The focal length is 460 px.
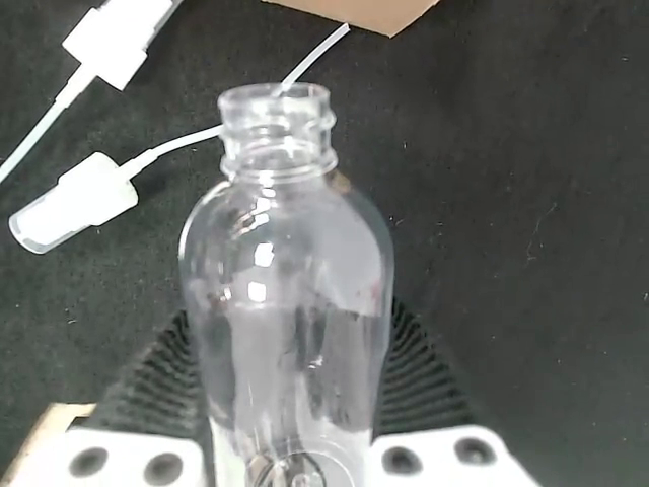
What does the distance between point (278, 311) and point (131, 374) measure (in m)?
0.032

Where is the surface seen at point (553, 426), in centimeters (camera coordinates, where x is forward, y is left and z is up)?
(23.2, -11.7, -9.5)

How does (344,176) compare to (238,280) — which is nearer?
(238,280)

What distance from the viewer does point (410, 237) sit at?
20.4cm

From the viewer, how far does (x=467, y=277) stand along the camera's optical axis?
210 mm

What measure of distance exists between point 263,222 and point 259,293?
1.5 centimetres

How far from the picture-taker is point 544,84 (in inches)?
7.78

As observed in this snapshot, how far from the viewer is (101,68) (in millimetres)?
165

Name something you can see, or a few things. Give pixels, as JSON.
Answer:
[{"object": "clear uncapped bottle", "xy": [285, 305]}]

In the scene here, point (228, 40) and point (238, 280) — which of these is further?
point (228, 40)

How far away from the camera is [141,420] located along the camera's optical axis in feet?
0.280

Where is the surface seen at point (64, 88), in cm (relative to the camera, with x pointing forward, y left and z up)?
(16.8, 9.3, 5.4)

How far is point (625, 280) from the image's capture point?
0.220 meters

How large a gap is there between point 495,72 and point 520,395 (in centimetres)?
15.1

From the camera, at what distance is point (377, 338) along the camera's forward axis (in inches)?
4.17

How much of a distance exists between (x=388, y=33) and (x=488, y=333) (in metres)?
0.140

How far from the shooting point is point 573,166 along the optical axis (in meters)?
0.206

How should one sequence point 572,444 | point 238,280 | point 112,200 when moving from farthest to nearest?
1. point 572,444
2. point 112,200
3. point 238,280
